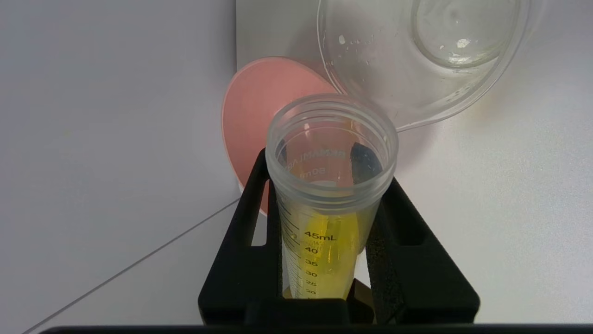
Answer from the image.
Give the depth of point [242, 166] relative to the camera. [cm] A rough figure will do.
Roughly 29 cm.
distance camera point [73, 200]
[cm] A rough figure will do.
Close to 26 cm.
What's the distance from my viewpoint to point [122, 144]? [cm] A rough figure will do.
About 27 cm.
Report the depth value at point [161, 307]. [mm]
Depth: 410 mm.
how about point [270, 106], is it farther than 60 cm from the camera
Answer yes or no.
No.
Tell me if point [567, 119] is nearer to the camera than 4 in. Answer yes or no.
No.
